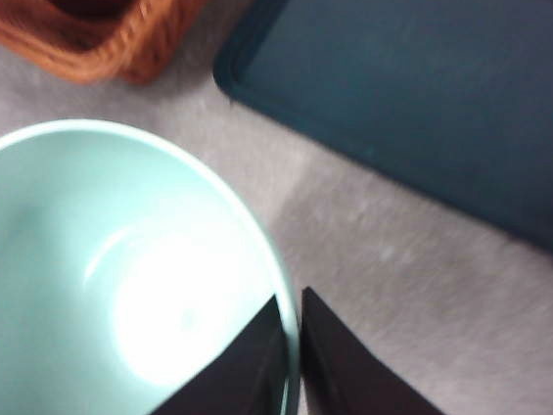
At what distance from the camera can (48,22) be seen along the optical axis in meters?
0.351

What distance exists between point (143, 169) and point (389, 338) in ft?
0.533

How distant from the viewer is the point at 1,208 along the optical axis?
5.53 inches

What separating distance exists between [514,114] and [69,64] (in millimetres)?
261

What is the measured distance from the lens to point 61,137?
0.124 m

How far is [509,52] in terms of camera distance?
0.853ft

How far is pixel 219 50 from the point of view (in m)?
0.311

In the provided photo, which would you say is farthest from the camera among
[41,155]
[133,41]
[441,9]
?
[441,9]

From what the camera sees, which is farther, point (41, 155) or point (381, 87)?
point (381, 87)

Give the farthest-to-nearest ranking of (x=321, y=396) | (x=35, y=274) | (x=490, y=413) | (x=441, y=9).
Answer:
1. (x=441, y=9)
2. (x=490, y=413)
3. (x=35, y=274)
4. (x=321, y=396)

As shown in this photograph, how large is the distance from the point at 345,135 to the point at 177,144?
11.5 centimetres

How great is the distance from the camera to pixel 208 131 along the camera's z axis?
300 millimetres

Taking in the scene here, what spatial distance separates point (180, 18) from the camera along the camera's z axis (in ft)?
0.998

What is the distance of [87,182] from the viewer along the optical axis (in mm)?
146

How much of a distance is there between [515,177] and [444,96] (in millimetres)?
63

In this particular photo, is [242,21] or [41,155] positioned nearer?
[41,155]

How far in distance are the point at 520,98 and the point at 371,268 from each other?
0.431 feet

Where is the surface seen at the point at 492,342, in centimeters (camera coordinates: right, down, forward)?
(11.0, 6.9, 22.4)

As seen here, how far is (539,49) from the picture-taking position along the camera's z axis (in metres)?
0.256

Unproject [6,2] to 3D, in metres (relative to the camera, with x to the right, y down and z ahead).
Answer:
(-0.210, -0.160, 0.348)

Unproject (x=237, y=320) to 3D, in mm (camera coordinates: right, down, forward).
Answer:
(-13, 38, 151)

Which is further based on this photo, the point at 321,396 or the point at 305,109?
the point at 305,109

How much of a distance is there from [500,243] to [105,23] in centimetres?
31.6
